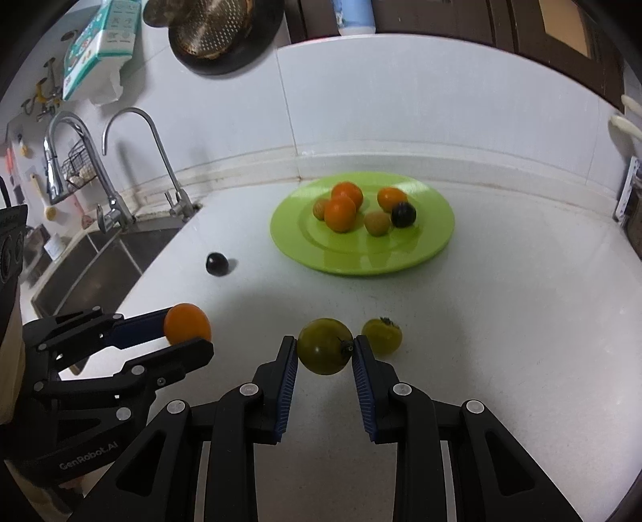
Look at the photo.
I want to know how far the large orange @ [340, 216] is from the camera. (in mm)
about 258 millimetres
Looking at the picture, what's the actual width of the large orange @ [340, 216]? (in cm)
about 3.4 centimetres
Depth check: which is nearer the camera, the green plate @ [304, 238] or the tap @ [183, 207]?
the green plate
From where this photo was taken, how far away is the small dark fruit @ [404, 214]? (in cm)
about 25.7 centimetres
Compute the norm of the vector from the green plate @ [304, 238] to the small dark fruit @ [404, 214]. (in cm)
about 11.5 centimetres
